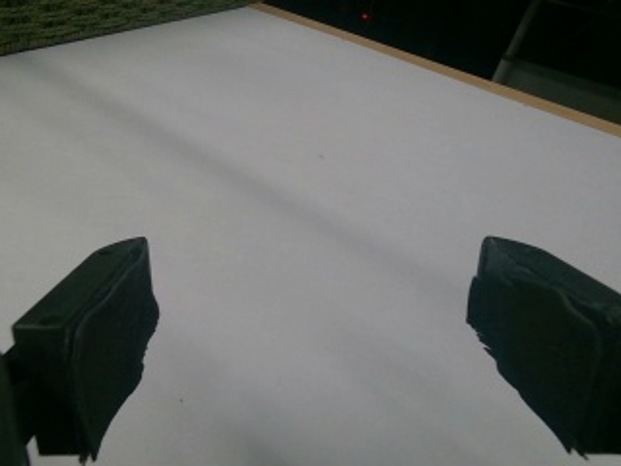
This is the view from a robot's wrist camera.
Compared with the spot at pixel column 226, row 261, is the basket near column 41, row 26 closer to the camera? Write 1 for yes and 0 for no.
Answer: 0
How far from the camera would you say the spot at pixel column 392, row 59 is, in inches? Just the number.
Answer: 17.6
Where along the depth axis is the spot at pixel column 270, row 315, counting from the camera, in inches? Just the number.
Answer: 6.9
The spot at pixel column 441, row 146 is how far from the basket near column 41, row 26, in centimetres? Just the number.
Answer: 33.0
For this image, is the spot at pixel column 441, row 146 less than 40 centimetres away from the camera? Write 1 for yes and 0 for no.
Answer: 1
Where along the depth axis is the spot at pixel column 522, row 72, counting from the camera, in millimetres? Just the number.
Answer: 1553
